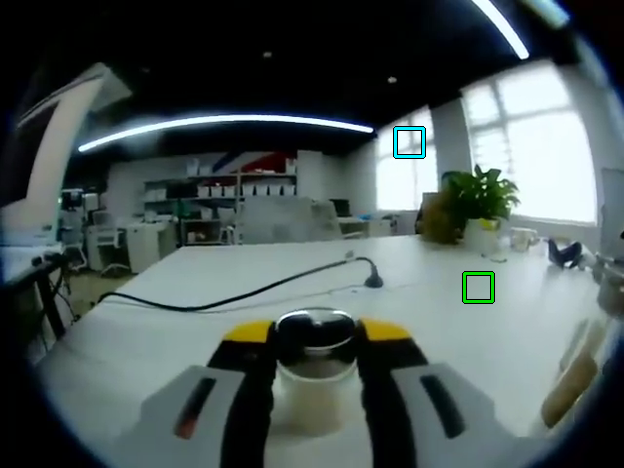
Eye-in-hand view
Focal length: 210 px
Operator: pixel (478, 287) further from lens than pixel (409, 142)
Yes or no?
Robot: No
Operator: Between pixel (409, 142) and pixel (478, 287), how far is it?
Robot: Roughly 3523 millimetres
